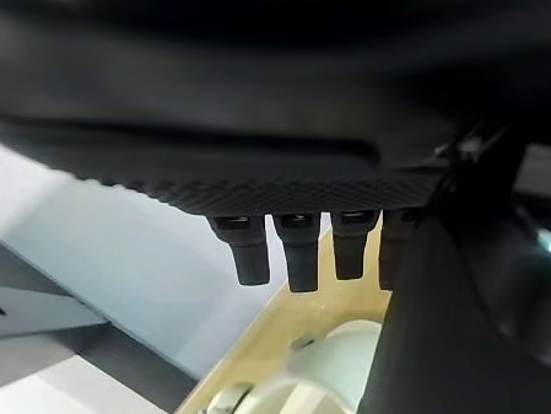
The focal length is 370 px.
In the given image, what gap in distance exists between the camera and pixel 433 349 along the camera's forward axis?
0.204ft

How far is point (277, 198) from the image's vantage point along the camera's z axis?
0.273 feet

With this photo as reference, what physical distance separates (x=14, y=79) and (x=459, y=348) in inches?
2.95

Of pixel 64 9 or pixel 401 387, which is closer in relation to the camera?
pixel 64 9

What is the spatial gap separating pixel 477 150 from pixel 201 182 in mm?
50

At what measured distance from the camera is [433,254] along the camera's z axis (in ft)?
0.20

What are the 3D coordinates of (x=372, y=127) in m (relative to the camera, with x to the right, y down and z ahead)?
(0.015, -0.012, 0.058)

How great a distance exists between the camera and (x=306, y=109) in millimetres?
56

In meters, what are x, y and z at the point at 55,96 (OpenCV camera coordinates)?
(-0.029, -0.014, 0.056)

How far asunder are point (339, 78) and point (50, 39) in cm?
3.5

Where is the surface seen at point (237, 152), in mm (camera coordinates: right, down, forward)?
(-6, -9, 64)

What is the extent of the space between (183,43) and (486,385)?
66 millimetres

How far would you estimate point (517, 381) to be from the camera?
0.167ft

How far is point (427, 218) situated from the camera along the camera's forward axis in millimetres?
65

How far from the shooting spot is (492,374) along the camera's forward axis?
0.05 metres

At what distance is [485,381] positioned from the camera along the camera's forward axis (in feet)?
0.18

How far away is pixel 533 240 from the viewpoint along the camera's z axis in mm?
48

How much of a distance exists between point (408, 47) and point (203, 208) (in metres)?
0.06

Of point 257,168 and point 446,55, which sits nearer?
point 446,55

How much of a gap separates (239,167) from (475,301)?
0.149 feet
